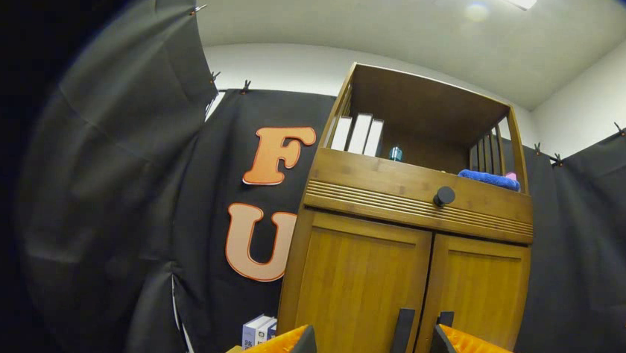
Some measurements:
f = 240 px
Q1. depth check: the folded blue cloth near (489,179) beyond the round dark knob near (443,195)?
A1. Yep

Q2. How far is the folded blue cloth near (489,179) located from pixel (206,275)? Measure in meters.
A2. About 1.168 meters

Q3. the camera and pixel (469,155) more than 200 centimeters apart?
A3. Nope

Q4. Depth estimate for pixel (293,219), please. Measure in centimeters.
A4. About 95.3 centimeters

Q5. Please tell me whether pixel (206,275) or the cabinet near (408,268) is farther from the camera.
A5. Pixel (206,275)

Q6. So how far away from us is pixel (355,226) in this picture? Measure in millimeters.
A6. About 472 millimeters

